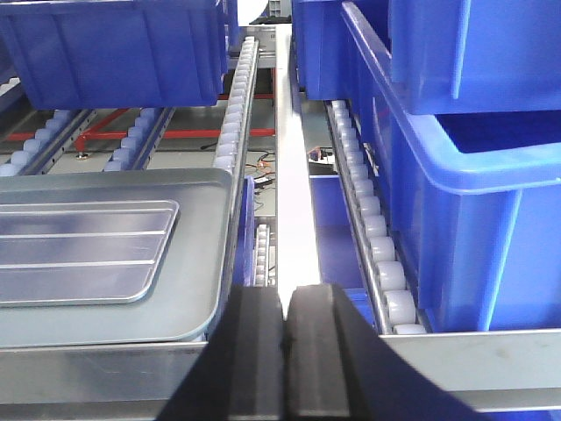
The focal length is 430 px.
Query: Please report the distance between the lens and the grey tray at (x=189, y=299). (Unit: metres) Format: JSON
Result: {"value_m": 0.345}
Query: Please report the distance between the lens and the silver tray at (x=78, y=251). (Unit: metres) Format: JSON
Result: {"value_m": 0.409}
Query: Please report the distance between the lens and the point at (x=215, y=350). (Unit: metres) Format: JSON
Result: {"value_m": 0.084}
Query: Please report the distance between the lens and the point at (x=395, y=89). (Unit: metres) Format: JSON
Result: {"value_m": 0.343}
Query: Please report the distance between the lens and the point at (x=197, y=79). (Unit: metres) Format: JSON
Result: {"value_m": 0.691}
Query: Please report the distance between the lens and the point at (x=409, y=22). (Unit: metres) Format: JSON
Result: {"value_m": 0.319}
